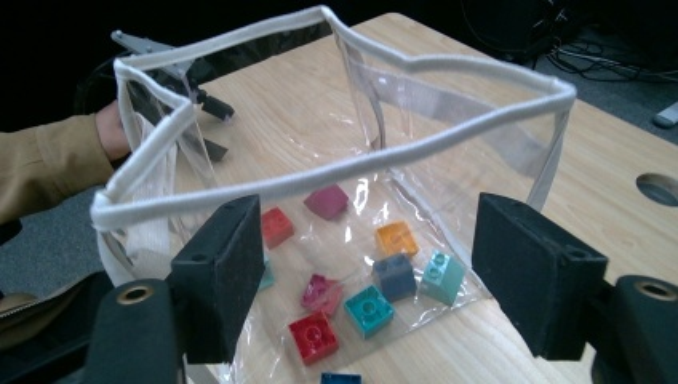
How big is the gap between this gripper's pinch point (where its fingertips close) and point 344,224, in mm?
264

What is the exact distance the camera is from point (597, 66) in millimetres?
1607

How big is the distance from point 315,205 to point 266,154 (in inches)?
4.95

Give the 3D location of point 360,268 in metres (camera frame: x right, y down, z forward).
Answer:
(0.022, 0.074, 0.340)

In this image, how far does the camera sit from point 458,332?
0.973 feet

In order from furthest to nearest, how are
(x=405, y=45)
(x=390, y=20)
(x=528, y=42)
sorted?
(x=528, y=42)
(x=390, y=20)
(x=405, y=45)

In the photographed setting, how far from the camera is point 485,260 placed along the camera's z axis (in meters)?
0.094

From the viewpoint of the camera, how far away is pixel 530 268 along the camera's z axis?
0.075 metres

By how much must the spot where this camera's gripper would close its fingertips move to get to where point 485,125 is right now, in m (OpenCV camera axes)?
(0.059, -0.037, 0.048)

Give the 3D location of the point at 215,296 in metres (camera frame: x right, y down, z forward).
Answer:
(-0.024, 0.020, 0.068)

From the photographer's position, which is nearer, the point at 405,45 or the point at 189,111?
the point at 189,111

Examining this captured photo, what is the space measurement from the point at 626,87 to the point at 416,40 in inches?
56.25

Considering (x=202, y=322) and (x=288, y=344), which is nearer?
(x=202, y=322)

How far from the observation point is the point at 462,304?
12.23 inches

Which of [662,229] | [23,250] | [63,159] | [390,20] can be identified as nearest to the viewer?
[662,229]

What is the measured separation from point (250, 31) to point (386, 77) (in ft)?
0.438

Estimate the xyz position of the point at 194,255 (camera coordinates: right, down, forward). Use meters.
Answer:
(-0.029, 0.013, 0.069)

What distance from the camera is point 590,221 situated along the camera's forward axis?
0.358m

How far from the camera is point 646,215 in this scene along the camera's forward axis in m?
0.359

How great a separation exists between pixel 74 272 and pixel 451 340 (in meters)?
1.255

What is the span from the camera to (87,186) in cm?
42.5

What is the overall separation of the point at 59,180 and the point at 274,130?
25.9 cm

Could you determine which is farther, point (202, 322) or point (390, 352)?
point (390, 352)

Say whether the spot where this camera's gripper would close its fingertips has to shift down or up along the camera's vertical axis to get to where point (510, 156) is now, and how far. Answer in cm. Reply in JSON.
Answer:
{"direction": "up", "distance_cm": 3.0}

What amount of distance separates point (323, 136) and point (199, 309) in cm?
41.3

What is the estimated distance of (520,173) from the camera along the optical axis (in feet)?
0.715

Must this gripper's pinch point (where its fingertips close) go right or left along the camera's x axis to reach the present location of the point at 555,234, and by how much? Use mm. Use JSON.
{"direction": "right", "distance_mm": 38}
